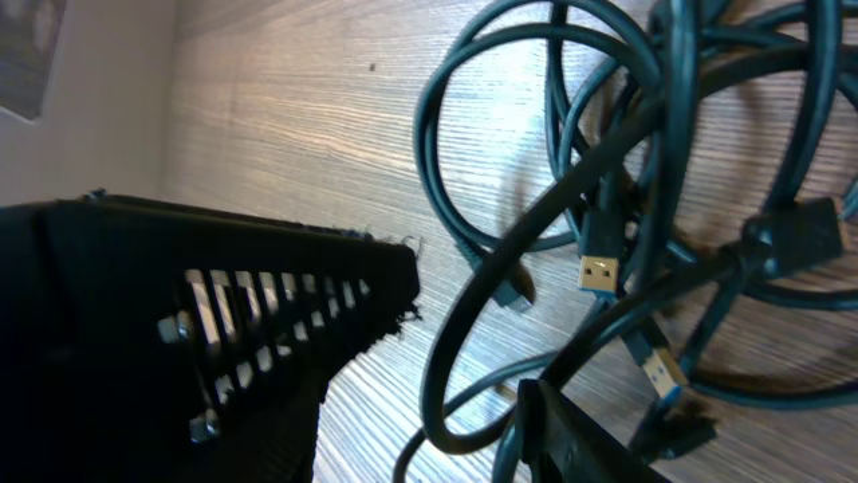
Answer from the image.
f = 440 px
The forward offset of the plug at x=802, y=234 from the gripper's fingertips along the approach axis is 0.04 m.
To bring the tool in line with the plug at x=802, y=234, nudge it right.
